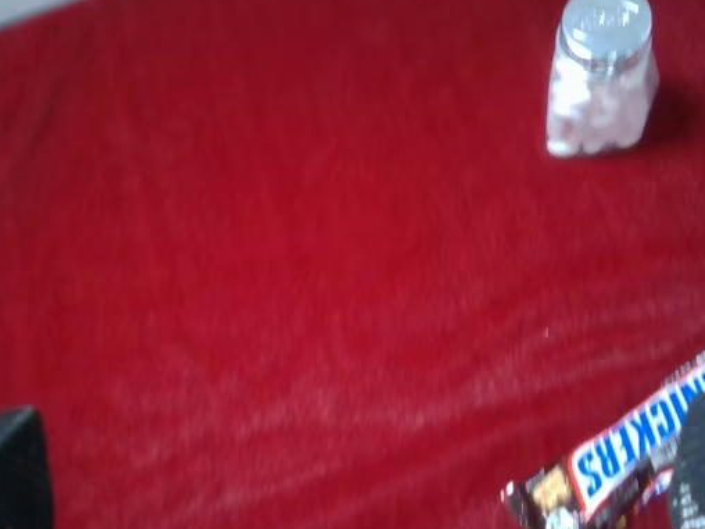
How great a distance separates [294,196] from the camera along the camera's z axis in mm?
395

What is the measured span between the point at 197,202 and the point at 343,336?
9.9cm

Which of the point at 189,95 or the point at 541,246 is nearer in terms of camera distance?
the point at 541,246

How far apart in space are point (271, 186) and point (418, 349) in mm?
105

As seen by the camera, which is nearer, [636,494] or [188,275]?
[636,494]

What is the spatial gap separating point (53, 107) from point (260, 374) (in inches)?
7.26

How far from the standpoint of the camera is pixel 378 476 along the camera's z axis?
35.2 cm

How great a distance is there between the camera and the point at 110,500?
36.9cm

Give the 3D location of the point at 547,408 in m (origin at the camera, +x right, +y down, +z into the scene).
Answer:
(0.079, 0.058, 0.347)

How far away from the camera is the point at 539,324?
1.172ft

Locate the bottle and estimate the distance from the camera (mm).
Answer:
(604, 71), 310 mm

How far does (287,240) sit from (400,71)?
99 mm

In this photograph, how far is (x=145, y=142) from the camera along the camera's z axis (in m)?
0.42

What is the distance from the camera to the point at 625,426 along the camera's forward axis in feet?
1.05

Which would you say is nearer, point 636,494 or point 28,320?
point 636,494

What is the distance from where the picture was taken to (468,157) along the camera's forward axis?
385mm

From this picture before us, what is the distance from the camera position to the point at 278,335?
0.38m

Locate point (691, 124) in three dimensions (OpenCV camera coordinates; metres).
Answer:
(0.146, -0.061, 0.371)
